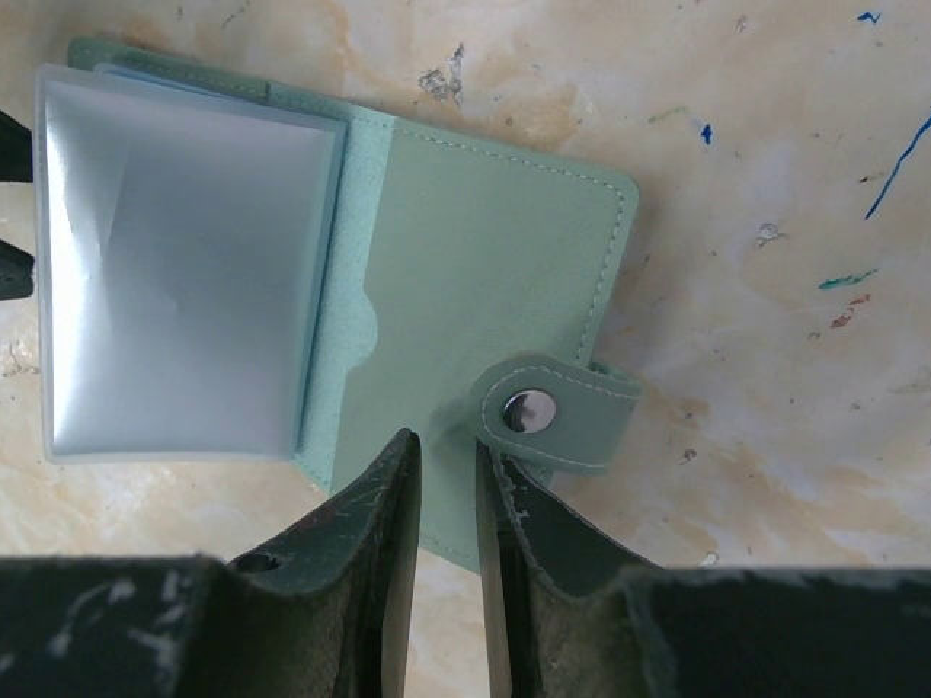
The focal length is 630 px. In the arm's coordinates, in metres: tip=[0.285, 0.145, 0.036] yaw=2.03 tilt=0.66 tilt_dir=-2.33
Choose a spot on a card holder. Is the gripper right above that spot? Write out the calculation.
Card holder: at (479, 224)
Going straight down, the gripper lands at: (461, 422)
Gap right in the image ≈ 0.004 m
Gap up in the image ≈ 0.049 m
Image right, in the arm's axes = (cos(yaw), sin(yaw)) = (cos(2.03), sin(2.03)) = (-0.443, 0.896)
Image up, in the arm's axes = (-sin(yaw), cos(yaw)) = (-0.896, -0.443)
Move = gap right × image right + gap up × image up = 0.004 × (-0.443, 0.896) + 0.049 × (-0.896, -0.443) = (-0.046, -0.018) m
Goal = tip + move = (0.285, 0.145) + (-0.046, -0.018) = (0.239, 0.127) m
Distance to move = √((-0.046)² + (-0.018)²) = 0.049 m
Lined up (within 0.02 m)? 0.049 ≥ 0.02, so no
